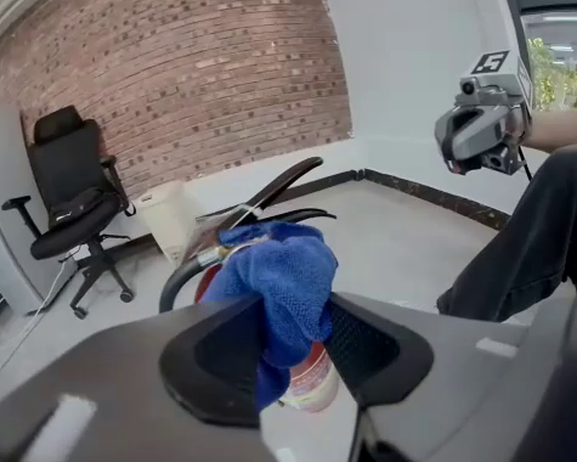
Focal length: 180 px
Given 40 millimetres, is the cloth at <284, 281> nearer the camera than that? No
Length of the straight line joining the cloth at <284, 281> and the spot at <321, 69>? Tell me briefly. About 1540 millimetres, straight-line.
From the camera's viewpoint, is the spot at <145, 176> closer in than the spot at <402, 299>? No
